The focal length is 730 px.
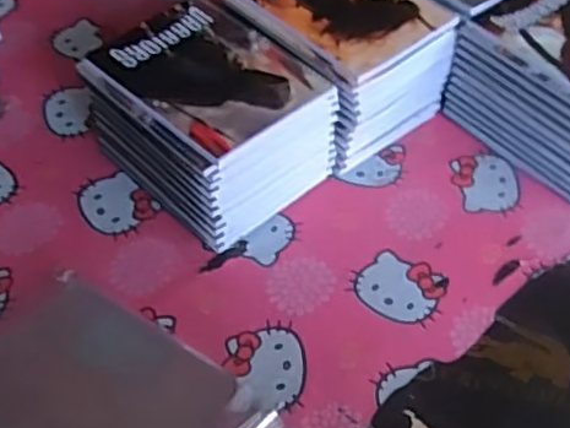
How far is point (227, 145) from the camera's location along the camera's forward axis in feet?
2.169

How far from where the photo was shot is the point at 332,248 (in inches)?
28.97

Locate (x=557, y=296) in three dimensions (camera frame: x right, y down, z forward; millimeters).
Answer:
(265, 80, 687)

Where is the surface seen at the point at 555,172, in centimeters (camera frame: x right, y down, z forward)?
(28.8, -4.4, 76.2)

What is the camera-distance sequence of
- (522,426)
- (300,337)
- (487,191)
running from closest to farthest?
1. (522,426)
2. (300,337)
3. (487,191)

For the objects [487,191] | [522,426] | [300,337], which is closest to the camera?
[522,426]

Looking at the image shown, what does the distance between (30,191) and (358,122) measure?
0.354 meters

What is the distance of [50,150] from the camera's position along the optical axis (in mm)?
836

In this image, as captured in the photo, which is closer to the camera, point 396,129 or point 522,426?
point 522,426

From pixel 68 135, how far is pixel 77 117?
38 mm

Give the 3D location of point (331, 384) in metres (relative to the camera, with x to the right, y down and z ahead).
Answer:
(0.041, 0.151, 0.633)

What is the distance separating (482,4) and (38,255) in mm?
532

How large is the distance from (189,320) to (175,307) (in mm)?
21

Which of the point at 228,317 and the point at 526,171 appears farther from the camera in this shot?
the point at 526,171

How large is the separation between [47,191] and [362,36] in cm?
36.9

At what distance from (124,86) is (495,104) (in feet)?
1.273

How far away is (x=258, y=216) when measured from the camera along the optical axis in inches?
29.55

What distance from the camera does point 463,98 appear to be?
2.698 ft

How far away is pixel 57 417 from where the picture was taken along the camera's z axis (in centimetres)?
62.4

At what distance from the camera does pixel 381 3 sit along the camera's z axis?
2.646ft

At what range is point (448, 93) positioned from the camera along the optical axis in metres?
0.838

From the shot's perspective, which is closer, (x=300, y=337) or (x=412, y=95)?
(x=300, y=337)

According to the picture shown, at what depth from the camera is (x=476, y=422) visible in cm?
60.4
